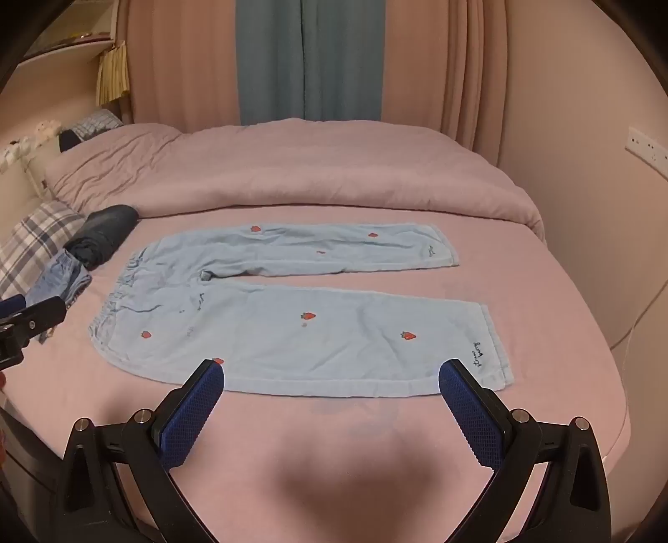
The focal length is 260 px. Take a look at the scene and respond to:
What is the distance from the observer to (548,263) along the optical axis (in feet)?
1.346

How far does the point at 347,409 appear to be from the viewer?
0.241 m

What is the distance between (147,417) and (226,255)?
39.1 cm

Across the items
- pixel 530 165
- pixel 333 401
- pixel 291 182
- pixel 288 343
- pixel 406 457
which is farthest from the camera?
pixel 530 165

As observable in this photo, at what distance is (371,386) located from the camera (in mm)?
257

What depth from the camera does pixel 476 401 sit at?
0.246 ft

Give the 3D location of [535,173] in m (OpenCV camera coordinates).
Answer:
(0.940, -0.510, 0.833)

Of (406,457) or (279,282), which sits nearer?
(406,457)

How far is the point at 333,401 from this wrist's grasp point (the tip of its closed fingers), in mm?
147

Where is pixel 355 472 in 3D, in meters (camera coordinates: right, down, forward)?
(0.021, 0.174, 0.191)

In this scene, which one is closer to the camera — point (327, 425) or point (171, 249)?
point (327, 425)

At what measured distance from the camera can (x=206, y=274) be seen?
1.270 feet

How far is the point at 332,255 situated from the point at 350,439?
289 mm

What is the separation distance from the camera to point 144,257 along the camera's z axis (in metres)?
0.417

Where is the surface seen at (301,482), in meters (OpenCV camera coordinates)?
(-0.029, 0.183, 0.184)

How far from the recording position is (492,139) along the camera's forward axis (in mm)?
1028

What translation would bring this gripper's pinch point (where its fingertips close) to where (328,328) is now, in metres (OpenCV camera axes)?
(-0.007, 0.019, 0.187)

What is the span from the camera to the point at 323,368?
0.276m

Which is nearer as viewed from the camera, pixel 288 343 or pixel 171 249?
pixel 288 343

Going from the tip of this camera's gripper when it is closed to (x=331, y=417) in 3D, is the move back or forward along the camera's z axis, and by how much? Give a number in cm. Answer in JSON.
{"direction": "forward", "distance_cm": 10.6}

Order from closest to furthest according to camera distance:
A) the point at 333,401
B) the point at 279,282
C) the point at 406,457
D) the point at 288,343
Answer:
1. the point at 406,457
2. the point at 333,401
3. the point at 288,343
4. the point at 279,282

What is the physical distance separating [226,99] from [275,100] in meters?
0.268

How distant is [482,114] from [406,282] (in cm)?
125.9

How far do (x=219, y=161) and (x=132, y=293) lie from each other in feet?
1.715

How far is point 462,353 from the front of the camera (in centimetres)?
27.9

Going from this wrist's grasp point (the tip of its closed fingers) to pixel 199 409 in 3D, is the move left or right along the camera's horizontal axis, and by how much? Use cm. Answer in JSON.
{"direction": "left", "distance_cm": 5.2}

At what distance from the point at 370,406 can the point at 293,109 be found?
123.5 centimetres
